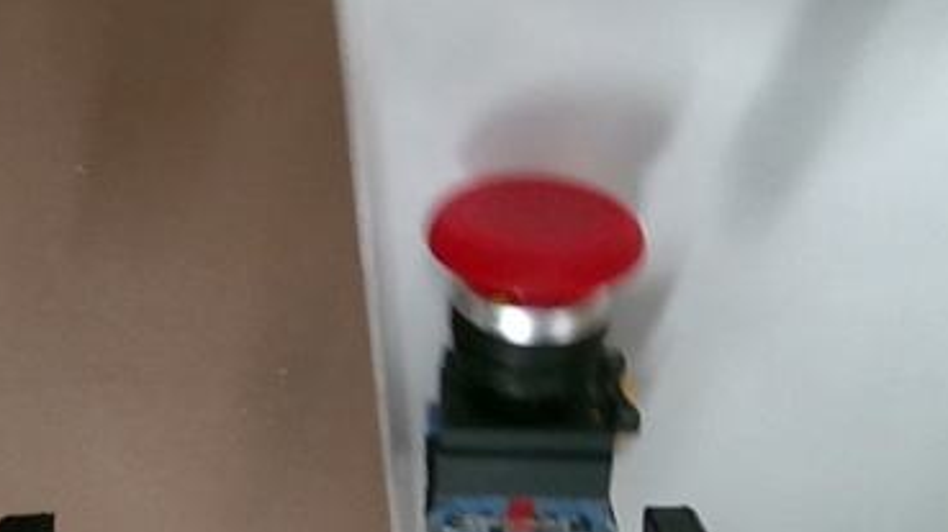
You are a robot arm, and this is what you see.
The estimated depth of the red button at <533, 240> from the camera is 0.183 m.
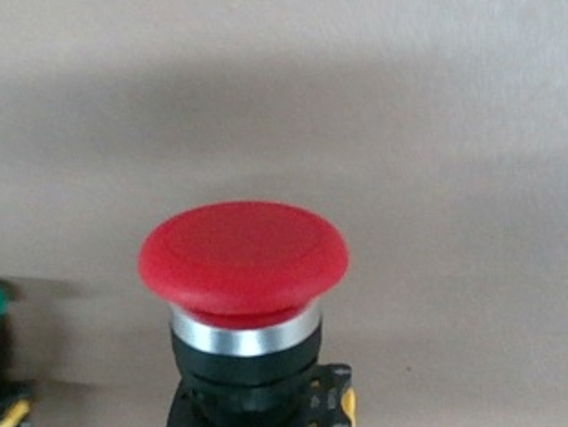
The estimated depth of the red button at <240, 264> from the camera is 0.136 m.
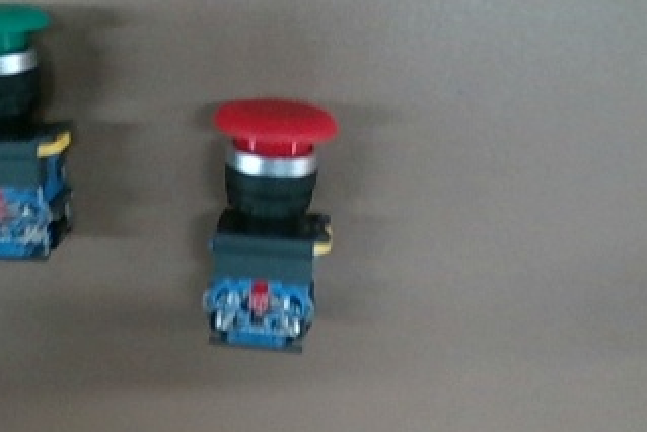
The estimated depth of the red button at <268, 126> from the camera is 0.235 m.
